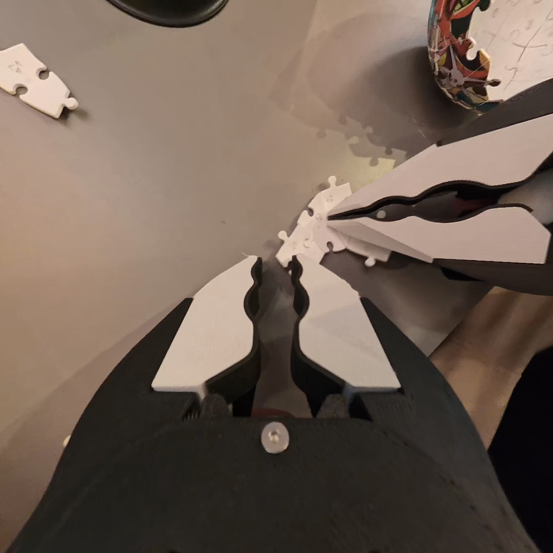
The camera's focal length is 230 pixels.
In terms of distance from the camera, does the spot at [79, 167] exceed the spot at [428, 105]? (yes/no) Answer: No
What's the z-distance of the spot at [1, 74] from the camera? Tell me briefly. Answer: Estimated at 11.3 centimeters.
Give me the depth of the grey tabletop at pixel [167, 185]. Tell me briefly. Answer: The depth is 13.4 centimeters.
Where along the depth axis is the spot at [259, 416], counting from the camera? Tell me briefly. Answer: The depth is 14.3 centimeters.
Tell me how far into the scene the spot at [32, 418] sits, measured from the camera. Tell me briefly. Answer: 11.4 centimeters.
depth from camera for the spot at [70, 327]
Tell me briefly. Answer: Roughly 12.0 centimeters from the viewpoint.
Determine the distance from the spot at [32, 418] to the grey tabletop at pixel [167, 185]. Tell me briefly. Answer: ~13.7 centimeters
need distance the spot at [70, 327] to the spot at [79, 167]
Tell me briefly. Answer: Straight line: 8.4 centimeters.
